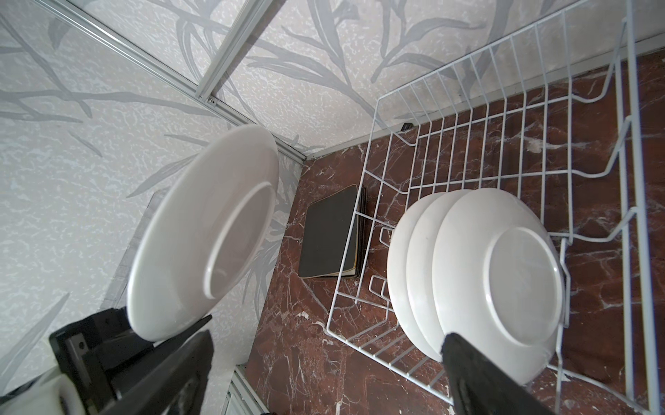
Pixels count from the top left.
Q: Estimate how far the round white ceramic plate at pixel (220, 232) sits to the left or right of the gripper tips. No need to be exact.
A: left: 3 in
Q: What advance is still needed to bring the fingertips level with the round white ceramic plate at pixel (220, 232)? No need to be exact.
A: 4 in
